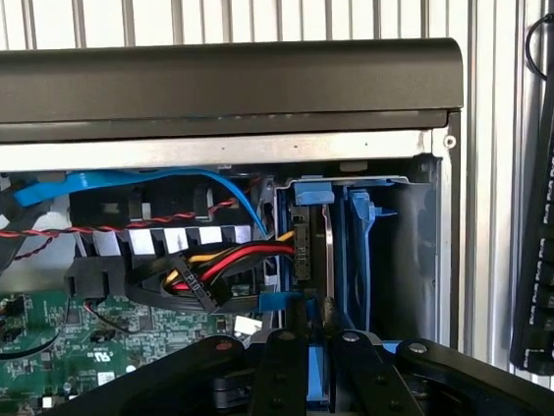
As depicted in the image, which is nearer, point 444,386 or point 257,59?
point 444,386

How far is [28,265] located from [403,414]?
0.34m

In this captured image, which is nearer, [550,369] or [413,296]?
[413,296]

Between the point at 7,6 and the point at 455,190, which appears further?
the point at 7,6

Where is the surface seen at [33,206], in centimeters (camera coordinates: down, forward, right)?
(-0.1, 19.4, -12.3)

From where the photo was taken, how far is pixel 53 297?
31.5 cm

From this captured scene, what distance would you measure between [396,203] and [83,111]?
15.5 cm

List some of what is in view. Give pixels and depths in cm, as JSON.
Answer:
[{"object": "disk", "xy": [327, 249], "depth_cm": 17.8}]

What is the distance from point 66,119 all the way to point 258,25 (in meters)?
0.21

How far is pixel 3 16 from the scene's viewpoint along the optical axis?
310mm

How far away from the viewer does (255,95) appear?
14.9cm

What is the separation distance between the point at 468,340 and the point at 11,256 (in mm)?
357

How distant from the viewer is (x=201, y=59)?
0.15 m

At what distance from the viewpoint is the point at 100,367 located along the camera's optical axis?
32.2 centimetres

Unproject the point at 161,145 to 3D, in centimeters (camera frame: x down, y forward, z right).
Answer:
(-2.5, 15.2, -4.5)

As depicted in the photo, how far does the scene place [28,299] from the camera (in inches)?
12.41

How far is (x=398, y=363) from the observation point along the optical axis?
10.0 cm

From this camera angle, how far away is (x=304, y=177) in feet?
0.57
